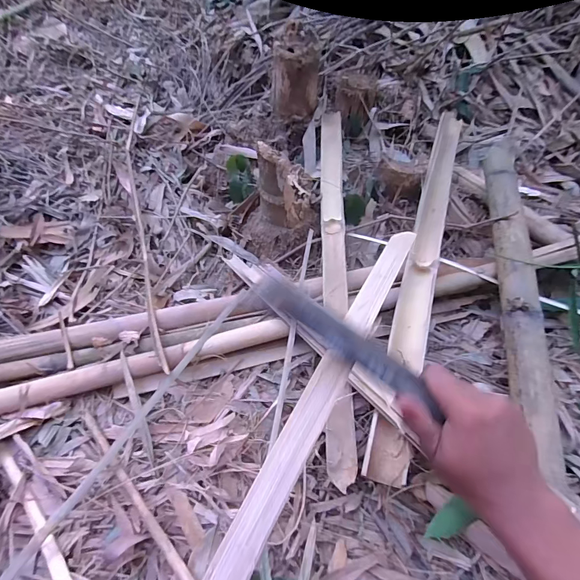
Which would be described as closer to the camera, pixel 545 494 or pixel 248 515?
pixel 248 515

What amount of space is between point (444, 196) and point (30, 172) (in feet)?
3.754

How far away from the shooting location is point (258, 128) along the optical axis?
101.7 cm

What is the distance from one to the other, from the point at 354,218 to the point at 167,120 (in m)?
0.785

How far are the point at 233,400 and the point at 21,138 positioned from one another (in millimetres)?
1117

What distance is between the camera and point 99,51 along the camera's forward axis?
156.6cm

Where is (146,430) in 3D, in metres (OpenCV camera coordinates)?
(-0.247, 0.242, 0.615)

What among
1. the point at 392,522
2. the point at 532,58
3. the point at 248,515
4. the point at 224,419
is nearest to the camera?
the point at 248,515

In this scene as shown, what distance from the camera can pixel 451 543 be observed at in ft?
1.802

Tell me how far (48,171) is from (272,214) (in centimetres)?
73.4

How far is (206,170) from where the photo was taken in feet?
3.480

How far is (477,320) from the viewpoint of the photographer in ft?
2.538

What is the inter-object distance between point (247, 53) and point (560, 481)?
145.7cm

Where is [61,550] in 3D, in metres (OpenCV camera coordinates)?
(-0.320, 0.366, 0.500)

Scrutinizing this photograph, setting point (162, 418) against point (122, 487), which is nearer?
point (122, 487)

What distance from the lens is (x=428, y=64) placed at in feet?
3.561

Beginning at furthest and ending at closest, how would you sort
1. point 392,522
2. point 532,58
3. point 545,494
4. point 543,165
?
point 532,58 > point 543,165 > point 392,522 > point 545,494

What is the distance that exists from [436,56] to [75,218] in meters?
1.161

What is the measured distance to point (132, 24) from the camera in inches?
73.41

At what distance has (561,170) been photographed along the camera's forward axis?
3.105 feet

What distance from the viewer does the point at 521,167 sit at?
945 millimetres

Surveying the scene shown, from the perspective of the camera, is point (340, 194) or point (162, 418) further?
point (340, 194)

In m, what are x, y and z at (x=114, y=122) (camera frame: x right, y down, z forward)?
(-0.582, -0.556, 1.185)
